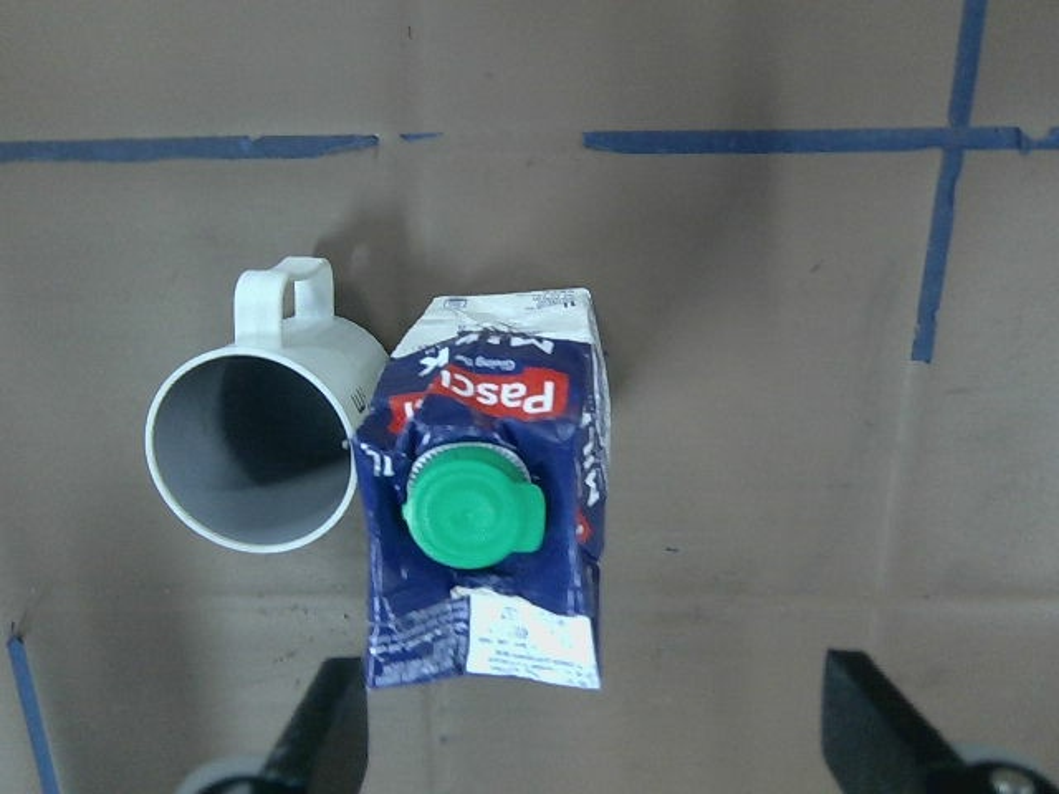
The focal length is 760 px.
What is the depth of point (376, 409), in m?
0.216
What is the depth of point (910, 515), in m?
0.397
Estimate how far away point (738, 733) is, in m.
0.439
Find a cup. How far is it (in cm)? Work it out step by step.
Position in the image: (249, 437)
Endpoints: (194, 530), (346, 320)
Size in the image = √((346 - 194)² + (530 - 320)²) = 259 px
Physical size ≈ 11.5 cm
Depth = focal length × physical size / size in the image = 760 × 11.5 / 259 = 33.7 cm
